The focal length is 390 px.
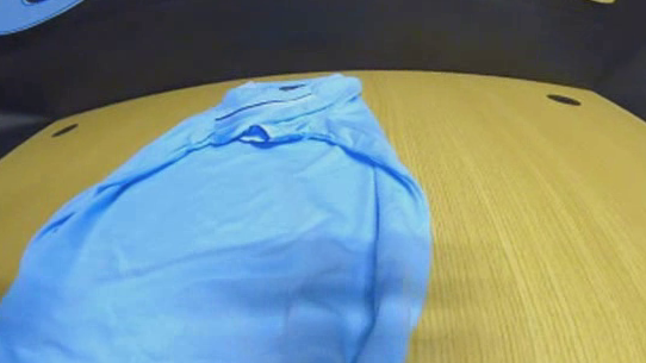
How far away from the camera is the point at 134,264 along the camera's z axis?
8.88 inches

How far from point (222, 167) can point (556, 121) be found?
0.413 metres

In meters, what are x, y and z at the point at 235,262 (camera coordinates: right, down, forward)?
(-0.053, 0.054, 0.221)

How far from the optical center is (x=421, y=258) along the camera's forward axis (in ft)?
0.701

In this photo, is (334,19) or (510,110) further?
(334,19)

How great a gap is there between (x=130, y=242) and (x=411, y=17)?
1.976ft

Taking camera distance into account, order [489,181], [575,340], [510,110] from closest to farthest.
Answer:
1. [575,340]
2. [489,181]
3. [510,110]

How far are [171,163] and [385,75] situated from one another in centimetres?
43.1

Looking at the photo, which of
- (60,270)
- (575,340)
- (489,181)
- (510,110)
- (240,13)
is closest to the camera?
(575,340)

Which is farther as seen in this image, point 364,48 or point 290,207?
point 364,48

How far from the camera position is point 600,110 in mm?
519

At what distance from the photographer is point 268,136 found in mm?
367

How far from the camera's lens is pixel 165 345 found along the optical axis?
166 millimetres

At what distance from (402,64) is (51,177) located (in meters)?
0.614

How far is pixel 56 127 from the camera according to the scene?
0.682m

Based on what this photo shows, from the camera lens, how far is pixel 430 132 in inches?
15.38

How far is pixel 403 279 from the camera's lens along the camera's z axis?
0.196m

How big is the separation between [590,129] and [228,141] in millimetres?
457

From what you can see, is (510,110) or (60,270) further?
(510,110)

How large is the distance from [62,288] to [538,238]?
327 millimetres

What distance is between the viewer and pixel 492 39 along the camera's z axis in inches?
24.85

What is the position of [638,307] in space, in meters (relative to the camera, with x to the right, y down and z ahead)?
(0.194, 0.072, 0.162)

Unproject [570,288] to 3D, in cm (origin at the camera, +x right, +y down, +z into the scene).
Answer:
(14.8, 6.4, 18.4)
